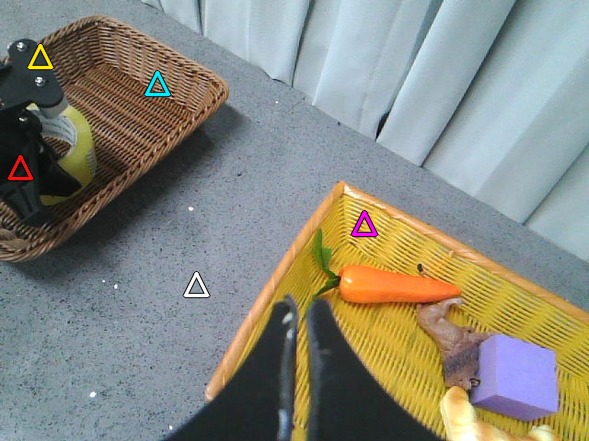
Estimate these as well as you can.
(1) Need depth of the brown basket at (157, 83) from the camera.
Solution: 24.9 inches
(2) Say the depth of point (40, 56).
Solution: 14.4 inches
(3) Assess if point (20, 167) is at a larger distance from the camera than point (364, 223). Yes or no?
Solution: no
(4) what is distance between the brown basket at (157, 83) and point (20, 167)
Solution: 11.3 inches
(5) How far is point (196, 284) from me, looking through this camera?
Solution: 19.5 inches
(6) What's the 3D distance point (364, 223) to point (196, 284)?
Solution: 8.1 inches
